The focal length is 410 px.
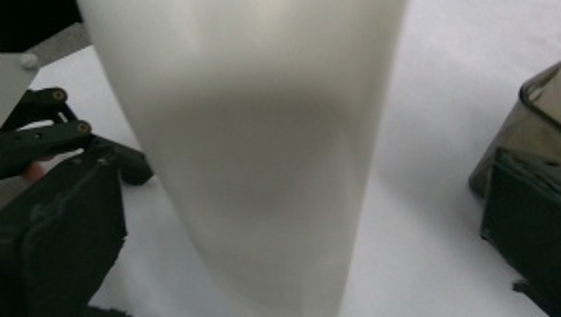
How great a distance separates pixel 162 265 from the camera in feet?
0.725

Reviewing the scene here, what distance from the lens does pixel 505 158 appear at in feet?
0.277

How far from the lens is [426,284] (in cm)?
21.0

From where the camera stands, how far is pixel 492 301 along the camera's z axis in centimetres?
20.4

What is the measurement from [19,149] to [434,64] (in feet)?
0.862

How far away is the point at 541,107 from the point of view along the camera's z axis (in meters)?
0.173

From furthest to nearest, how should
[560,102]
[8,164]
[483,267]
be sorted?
[483,267] > [8,164] > [560,102]

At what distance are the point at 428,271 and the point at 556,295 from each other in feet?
0.473

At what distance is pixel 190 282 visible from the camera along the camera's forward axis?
216 millimetres

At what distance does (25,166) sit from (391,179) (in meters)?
0.207

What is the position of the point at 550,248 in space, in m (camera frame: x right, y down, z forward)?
(0.048, 0.016, 0.075)

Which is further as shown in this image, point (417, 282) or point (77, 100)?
point (77, 100)

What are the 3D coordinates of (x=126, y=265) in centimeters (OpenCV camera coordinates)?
(-8.4, 5.8, 22.2)

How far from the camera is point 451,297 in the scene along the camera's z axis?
0.676 feet

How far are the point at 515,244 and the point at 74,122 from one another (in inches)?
8.10

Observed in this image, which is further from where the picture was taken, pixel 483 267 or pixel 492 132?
pixel 492 132

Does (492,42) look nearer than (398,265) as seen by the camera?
No

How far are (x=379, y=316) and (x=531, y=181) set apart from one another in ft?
0.473

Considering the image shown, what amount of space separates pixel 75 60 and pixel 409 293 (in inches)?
11.25

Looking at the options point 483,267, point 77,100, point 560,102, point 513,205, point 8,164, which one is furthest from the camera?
point 77,100

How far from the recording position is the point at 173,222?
0.235 m

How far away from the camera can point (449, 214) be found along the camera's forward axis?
9.02 inches

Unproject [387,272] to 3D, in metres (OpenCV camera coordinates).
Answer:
(0.054, 0.058, 0.214)
